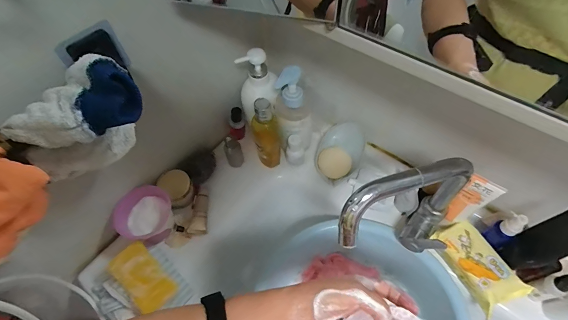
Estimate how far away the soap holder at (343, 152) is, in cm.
59.6
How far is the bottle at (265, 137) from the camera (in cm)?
56.2
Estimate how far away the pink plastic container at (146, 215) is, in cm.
51.9
